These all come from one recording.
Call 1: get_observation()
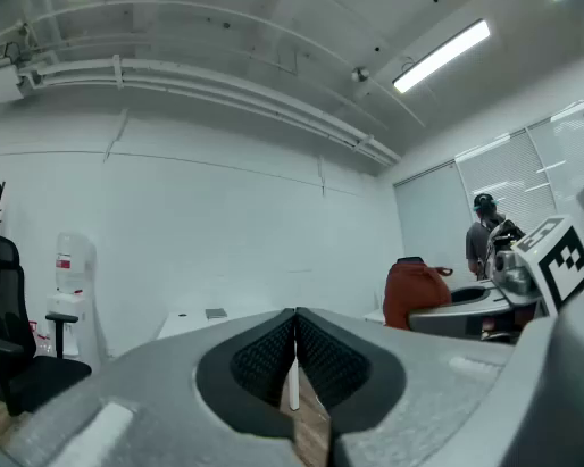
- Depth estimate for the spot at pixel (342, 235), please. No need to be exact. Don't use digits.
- two hundred twenty-nine centimetres
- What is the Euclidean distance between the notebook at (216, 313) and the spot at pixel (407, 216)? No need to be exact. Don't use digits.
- two hundred ninety-eight centimetres
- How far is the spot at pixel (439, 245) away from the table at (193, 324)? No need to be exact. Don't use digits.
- three hundred four centimetres
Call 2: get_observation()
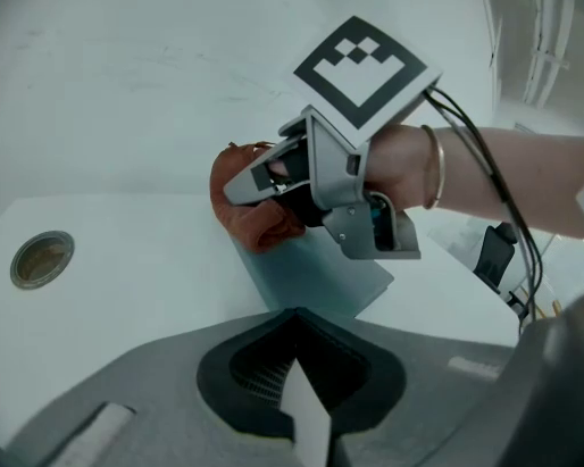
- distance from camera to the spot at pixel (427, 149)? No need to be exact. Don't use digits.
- eight centimetres
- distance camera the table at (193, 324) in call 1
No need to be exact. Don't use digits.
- ninety-eight centimetres
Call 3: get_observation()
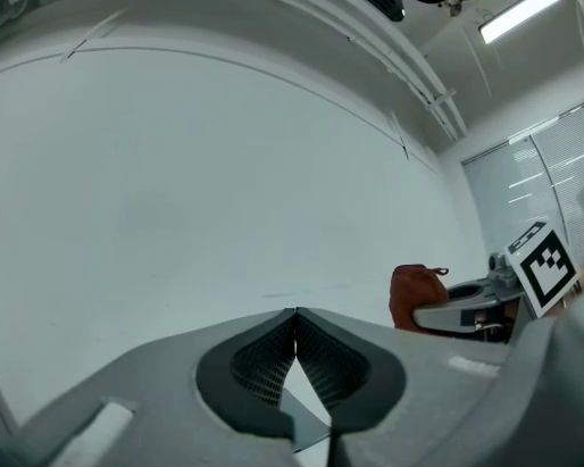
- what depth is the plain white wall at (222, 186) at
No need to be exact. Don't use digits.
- fifty-three centimetres
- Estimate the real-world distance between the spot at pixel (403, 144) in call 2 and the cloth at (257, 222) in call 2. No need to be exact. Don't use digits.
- twelve centimetres
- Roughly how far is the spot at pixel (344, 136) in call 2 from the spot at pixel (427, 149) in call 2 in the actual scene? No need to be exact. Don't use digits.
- six centimetres
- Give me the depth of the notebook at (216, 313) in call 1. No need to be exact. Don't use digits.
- one hundred twenty-six centimetres
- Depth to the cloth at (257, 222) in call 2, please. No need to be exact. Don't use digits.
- fourteen centimetres
